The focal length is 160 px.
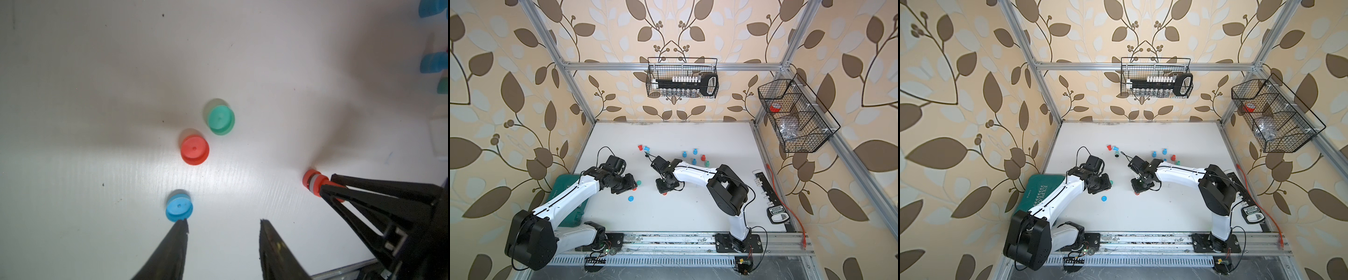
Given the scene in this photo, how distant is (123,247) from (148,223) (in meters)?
0.032

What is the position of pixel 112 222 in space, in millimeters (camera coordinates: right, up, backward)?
(-101, -71, -143)

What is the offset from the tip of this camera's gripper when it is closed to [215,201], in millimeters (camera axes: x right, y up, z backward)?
(-8, -15, -79)

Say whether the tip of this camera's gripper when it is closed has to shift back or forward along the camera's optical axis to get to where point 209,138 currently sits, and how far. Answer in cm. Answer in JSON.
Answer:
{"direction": "forward", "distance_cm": 5.8}

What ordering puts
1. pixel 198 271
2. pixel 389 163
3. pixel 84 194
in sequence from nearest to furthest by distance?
pixel 84 194
pixel 198 271
pixel 389 163

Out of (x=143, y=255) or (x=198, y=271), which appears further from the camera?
(x=198, y=271)

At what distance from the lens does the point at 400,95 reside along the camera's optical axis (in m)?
0.238

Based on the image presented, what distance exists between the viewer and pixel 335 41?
0.570 feet

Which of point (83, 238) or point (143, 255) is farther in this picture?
point (143, 255)

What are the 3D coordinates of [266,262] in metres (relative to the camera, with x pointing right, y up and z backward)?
(0.023, -0.059, -0.080)

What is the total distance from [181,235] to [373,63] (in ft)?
0.931

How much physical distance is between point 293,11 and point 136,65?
149 millimetres

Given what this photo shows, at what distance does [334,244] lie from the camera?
0.931ft

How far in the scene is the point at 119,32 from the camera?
0.364 feet

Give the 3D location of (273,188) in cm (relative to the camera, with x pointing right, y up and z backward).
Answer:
(6.4, -5.9, -19.9)

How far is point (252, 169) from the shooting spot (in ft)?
0.590

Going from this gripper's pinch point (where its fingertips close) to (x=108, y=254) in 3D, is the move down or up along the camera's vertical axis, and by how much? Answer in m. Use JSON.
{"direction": "down", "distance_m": 0.053}

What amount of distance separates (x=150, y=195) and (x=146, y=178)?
1.6 cm

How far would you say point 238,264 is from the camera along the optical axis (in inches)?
8.34

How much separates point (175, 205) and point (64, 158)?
0.096 meters

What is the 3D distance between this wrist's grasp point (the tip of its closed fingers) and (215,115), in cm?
8.9

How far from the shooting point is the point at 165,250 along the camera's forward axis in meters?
0.070

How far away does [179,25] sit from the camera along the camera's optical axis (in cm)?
12.2

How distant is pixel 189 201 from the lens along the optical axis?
6.30 inches

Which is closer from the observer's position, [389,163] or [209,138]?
[209,138]

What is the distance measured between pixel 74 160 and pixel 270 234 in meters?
0.149

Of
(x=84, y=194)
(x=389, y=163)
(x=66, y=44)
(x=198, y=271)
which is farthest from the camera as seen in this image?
(x=389, y=163)
